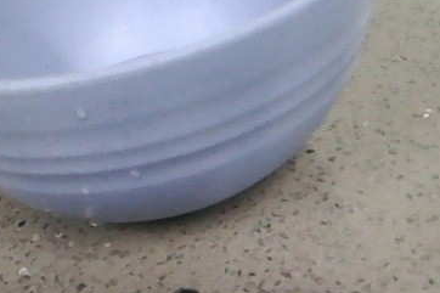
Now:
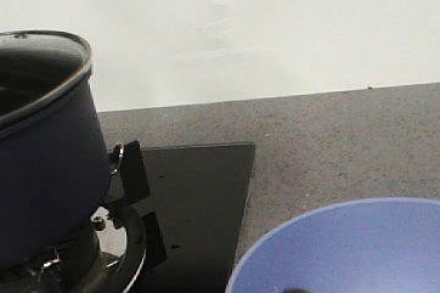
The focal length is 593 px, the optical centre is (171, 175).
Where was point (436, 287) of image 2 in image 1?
[204, 14]
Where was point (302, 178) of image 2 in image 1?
out of view
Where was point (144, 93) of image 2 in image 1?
out of view
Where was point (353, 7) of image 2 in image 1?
out of view
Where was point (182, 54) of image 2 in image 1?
out of view
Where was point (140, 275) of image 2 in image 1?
out of view
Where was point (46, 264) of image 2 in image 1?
out of view
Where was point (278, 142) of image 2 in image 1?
out of view
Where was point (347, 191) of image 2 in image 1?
out of view
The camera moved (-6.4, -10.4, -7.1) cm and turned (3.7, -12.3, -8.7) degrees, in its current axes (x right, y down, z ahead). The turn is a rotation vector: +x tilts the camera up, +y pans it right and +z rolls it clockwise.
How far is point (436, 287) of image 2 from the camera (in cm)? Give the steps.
Match in image 1: (204, 14)
Lens distortion: small
Corrected for the turn = (204, 14) rotated by (-3.7, 12.3, 8.7) degrees = (355, 66)
Disparity in y = 66 - 287 = -221 px
Pixels from centre = 66 - 175 = -109 px
Depth = (focal length × move down - pixels from centre × move ahead) / disparity = (593 × (-10.4) - (-109) × (-7.1)) / (-221) = (-6167.2 - 773.9) / (-221) = -6941.1 / (-221) = 31.4 cm
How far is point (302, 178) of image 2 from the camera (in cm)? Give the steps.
Match in image 1: out of view, so can't triangulate
Depth by eye ≈ 47.8 cm
